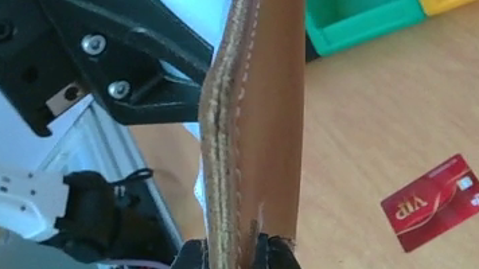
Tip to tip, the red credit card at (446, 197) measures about eight centimetres.
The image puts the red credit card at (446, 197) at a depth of forty-five centimetres.
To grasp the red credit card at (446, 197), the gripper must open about five centimetres.
